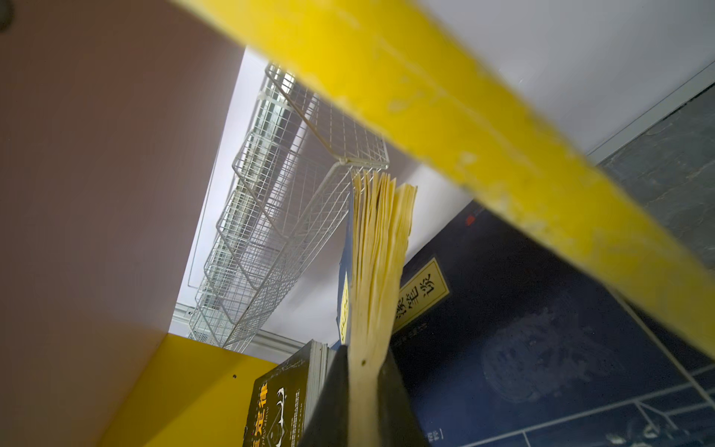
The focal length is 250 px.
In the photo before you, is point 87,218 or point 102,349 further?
point 102,349

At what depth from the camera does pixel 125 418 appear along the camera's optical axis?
12.86 inches

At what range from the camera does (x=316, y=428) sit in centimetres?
5.8

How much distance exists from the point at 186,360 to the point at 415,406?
398 millimetres

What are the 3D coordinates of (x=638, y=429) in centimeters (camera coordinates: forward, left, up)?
(9.6, -10.6, -7.7)

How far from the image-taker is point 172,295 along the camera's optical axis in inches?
12.67

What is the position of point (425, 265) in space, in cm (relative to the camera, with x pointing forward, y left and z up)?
(20.6, -5.2, -3.8)

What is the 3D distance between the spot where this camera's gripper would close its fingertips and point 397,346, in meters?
0.13

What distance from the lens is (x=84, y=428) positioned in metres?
0.23

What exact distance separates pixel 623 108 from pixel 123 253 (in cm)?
52.5

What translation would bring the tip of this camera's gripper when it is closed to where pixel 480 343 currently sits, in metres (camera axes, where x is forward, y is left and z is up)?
(0.059, -0.074, -0.023)

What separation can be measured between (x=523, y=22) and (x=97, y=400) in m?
0.56

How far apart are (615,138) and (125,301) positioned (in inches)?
20.99

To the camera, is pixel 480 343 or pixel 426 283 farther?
pixel 426 283

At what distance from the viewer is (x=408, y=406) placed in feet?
0.21

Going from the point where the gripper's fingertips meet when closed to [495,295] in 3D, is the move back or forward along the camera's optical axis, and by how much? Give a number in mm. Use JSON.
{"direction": "forward", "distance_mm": 60}

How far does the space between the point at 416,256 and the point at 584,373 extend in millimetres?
121

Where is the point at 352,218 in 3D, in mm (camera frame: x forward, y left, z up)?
(113, 4, -1)

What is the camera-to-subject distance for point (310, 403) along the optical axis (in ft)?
0.83

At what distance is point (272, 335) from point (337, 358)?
2.652 ft

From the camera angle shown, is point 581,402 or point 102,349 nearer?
point 581,402

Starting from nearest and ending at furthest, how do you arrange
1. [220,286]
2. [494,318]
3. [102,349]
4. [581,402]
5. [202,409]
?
[581,402]
[494,318]
[102,349]
[202,409]
[220,286]

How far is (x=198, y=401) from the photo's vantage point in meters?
0.38

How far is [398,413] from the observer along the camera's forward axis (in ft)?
0.20

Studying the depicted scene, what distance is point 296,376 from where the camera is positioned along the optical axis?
0.30 meters

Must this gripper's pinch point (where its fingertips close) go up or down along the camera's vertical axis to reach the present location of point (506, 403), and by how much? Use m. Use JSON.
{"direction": "down", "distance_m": 0.044}

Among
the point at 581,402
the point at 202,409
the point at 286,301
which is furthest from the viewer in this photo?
the point at 286,301
